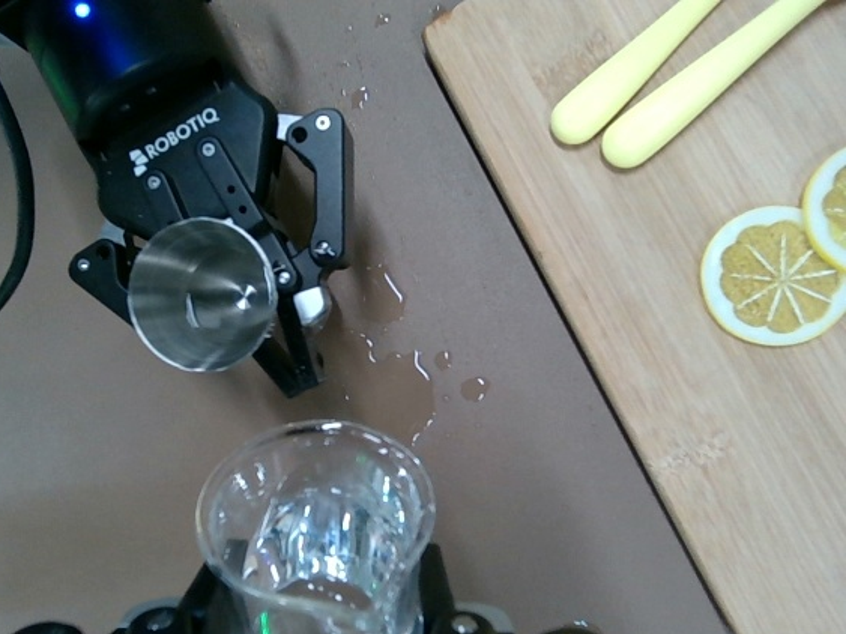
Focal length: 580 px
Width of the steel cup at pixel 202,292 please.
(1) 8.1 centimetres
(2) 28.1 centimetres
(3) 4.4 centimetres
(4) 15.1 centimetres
(3) 4.4 centimetres
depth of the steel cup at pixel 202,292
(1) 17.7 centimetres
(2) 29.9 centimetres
(1) 17.7 centimetres
